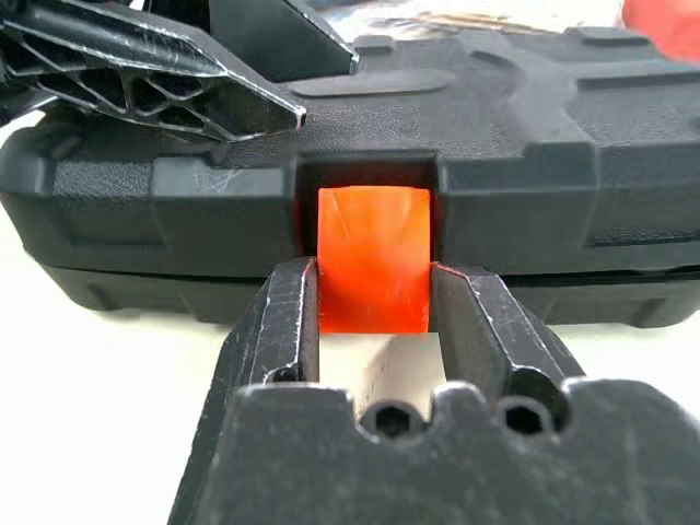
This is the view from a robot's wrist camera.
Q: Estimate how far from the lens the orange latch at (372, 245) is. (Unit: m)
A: 0.105
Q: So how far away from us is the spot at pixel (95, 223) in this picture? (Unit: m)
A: 0.122
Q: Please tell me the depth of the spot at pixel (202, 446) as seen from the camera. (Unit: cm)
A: 6.1
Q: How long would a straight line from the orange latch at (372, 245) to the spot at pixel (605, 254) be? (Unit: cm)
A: 6.6
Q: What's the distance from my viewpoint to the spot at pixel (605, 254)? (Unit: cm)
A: 11.6
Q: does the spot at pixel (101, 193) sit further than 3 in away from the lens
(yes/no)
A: Yes.
